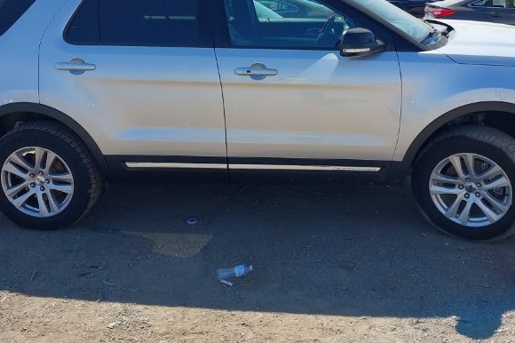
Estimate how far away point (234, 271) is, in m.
3.838
